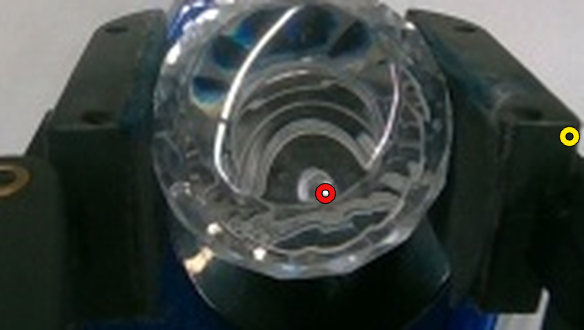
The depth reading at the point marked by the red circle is 10 cm.
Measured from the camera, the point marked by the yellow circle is 8 cm away.
